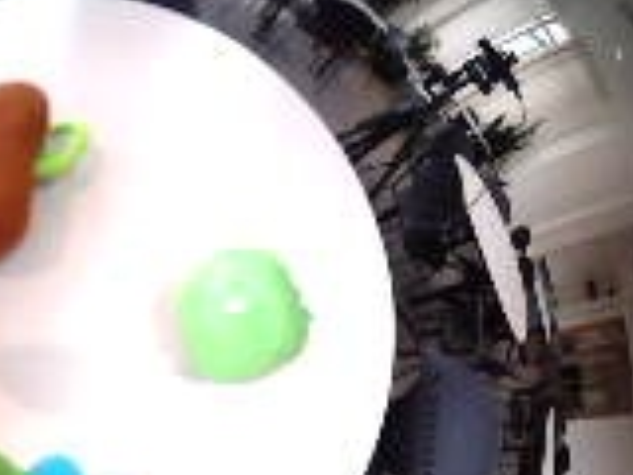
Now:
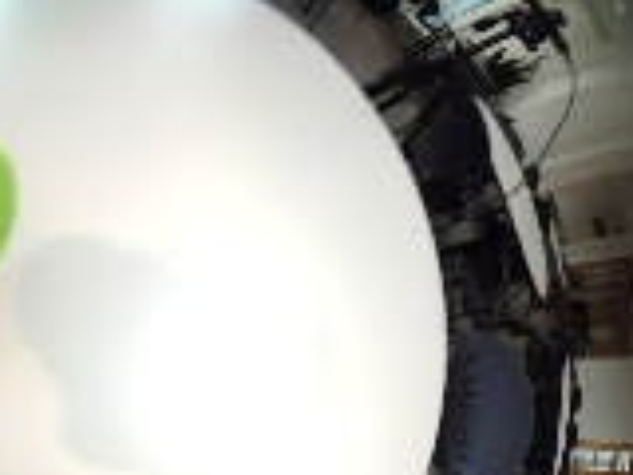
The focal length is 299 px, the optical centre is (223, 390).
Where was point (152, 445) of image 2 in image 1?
[124, 338]
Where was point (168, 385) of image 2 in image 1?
[141, 304]
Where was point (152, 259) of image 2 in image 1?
[144, 232]
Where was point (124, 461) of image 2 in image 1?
[104, 344]
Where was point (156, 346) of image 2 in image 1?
[137, 279]
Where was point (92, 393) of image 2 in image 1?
[93, 298]
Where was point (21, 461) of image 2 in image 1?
[37, 329]
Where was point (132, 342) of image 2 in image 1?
[123, 274]
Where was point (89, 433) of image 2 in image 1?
[85, 321]
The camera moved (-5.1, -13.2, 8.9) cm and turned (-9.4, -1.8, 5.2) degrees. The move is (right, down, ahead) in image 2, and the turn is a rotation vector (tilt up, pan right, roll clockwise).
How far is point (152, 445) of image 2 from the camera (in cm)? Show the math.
Match in image 1: (124, 338)
Lens distortion: small
Corrected for the turn = (124, 338) rotated by (9.4, 1.8, -5.2) degrees = (124, 296)
Disparity in y = 296 - 445 = -149 px
Pixels from centre = 296 - 390 = -94 px
Depth = (focal length * move down - pixels from centre * move ahead) / disparity = (299 * (-13.2) - (-94) * 8.9) / (-149) = (-3946.8 - (-836.6)) / (-149) = -3110.2 / (-149) = 20.9 cm
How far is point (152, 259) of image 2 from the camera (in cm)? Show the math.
Match in image 1: (144, 232)
Lens distortion: too large to triangulate
Depth ≈ 19.4 cm
